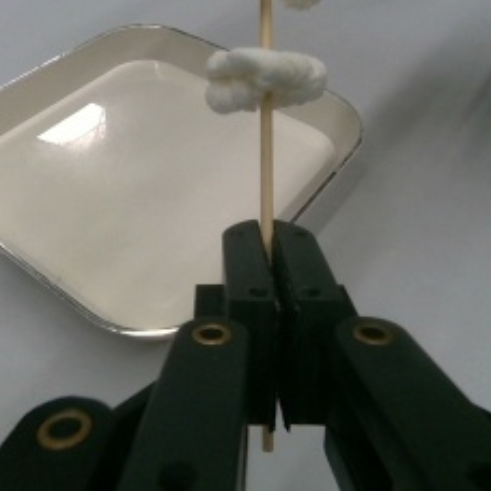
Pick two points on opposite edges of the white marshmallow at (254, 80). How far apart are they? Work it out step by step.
Real size: about 2.9 cm
Opposite edges: (209, 80), (324, 80)
Size in pixels = 324 - 209 = 115 px
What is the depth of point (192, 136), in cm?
22.2
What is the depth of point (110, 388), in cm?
14.7
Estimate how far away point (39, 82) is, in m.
0.228
